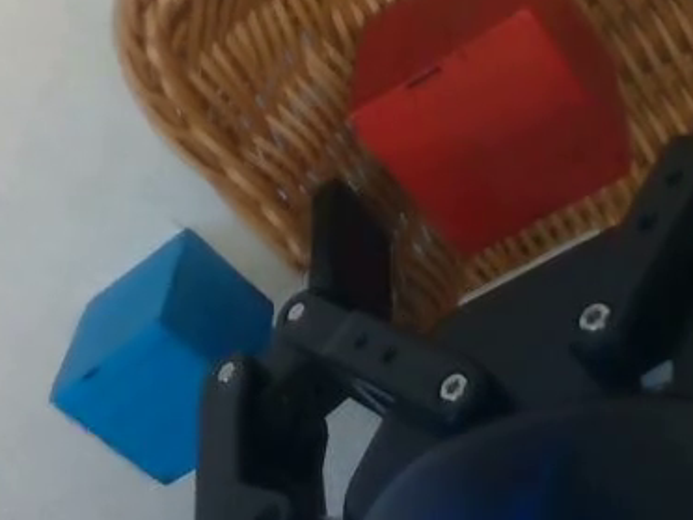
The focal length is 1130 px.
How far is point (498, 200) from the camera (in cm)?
27.0
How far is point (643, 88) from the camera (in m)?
0.31
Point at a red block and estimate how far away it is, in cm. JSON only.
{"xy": [485, 95], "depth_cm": 25.3}
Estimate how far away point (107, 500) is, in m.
0.44
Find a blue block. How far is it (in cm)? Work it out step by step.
Location: (149, 338)
Endpoints: (108, 442), (217, 255)
Apparent span = √((217 − 108)² + (442 − 255)²) = 216 px
True span ≈ 6.7 cm
Distance from the camera = focal length × true span / apparent span = 1130 × 6.7 / 216 = 35.1 cm
